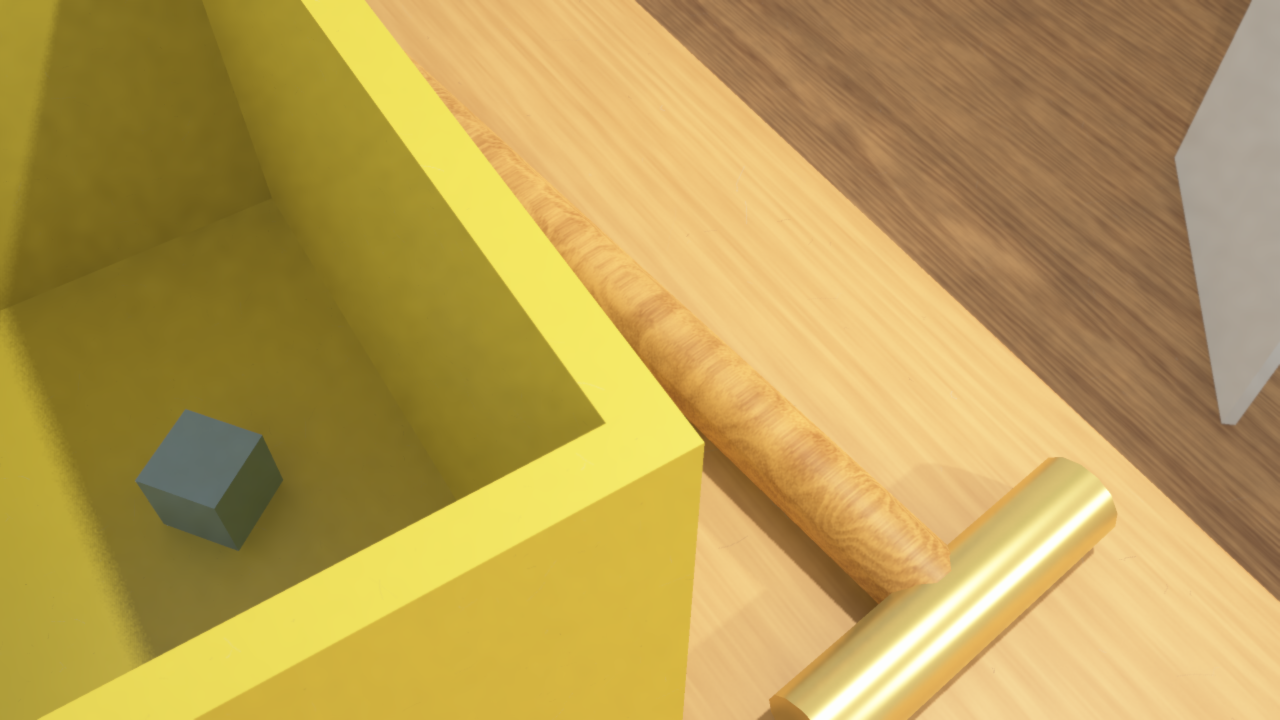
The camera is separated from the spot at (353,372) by 39.4 centimetres.
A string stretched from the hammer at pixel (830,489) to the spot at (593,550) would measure 16.7 centimetres.
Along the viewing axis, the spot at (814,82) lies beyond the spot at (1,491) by 122.6 centimetres.
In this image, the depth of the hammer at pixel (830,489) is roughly 34.4 centimetres.
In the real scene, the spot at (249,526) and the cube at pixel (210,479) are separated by 2.4 centimetres, point to point.
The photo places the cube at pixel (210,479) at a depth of 34.2 centimetres.
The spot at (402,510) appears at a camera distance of 36.5 centimetres.
